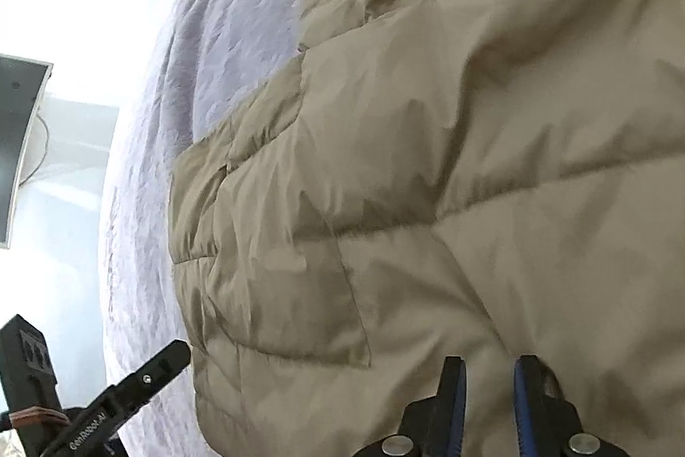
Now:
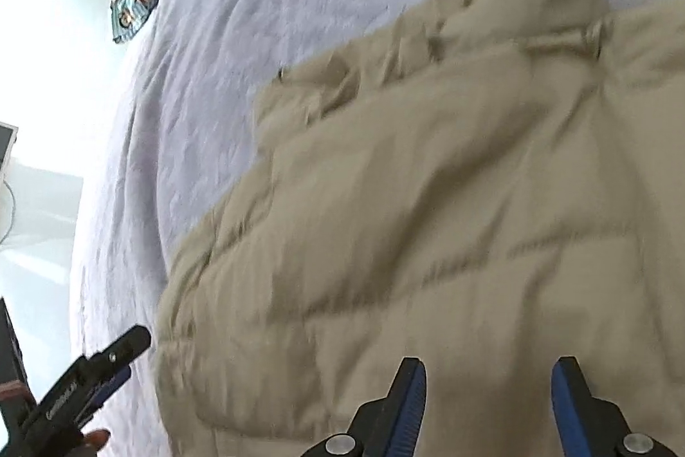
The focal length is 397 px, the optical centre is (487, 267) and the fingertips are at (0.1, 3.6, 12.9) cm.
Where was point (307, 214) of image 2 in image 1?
[341, 120]
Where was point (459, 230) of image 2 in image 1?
[508, 142]
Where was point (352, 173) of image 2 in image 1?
[393, 74]
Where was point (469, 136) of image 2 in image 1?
[526, 24]
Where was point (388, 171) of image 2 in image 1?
[433, 69]
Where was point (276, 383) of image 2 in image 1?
[307, 306]
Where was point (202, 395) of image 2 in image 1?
[225, 318]
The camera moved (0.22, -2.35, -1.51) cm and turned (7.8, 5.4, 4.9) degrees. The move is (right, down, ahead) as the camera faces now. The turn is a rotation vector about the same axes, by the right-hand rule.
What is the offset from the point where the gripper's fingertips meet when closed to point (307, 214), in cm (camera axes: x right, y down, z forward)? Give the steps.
Same point in image 1: (341, 120)
Lens distortion: too large to triangulate
Depth ≈ 18.2 cm
Right of the camera ≈ -9.0 cm
Down from the camera ≈ -2.6 cm
From the fingertips = (right, down, depth) − fingertips = (-9.0, -2.6, 18.2) − (0.1, 3.6, 12.9) = (-9.1, -6.2, 5.3) cm
Between the fingers? no
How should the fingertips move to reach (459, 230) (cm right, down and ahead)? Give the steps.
Same point in image 1: (508, 142)
Lens distortion: too large to triangulate
Depth ≈ 16.4 cm
Right of the camera = (x − centre x) × depth / focal length = (459 − 487) × 16.4 / 397 = -1.2 cm
Down from the camera = (y − centre y) × depth / focal length = (230 − 267) × 16.4 / 397 = -1.5 cm
From the fingertips = (right, down, depth) − fingertips = (-1.2, -1.5, 16.4) − (0.1, 3.6, 12.9) = (-1.3, -5.1, 3.5) cm
Between the fingers? no
